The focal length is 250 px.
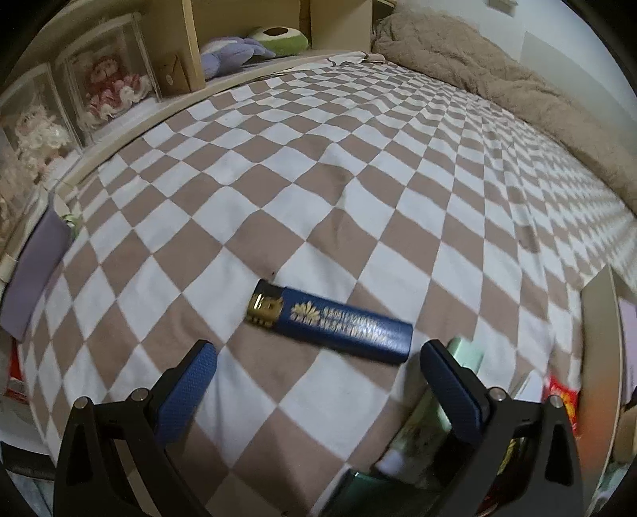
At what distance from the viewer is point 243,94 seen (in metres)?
0.293

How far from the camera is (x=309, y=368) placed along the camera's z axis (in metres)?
0.105

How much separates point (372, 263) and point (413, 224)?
0.053 meters

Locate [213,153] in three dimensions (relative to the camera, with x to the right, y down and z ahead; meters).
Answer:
(-0.097, -0.113, 0.198)

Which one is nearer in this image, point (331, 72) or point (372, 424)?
point (372, 424)

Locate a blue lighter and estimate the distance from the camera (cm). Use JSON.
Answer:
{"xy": [332, 321], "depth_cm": 11.0}

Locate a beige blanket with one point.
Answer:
(517, 91)

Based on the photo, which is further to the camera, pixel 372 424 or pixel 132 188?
pixel 132 188

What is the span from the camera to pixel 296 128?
0.231 meters

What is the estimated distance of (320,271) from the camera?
134 millimetres

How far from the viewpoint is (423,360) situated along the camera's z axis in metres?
0.102

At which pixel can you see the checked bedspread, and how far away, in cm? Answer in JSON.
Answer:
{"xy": [318, 179], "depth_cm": 17.9}

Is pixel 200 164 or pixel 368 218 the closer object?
pixel 368 218

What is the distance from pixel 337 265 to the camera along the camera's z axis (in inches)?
5.38

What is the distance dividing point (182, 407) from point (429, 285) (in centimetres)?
14.0

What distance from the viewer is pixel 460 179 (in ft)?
0.703

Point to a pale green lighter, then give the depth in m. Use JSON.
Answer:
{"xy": [468, 354], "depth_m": 0.105}

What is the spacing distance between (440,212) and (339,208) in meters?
0.086

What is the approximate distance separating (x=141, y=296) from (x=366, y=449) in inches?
5.67

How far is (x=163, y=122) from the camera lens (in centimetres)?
23.8

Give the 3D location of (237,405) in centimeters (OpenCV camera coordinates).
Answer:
(-3.5, 5.9, 9.3)
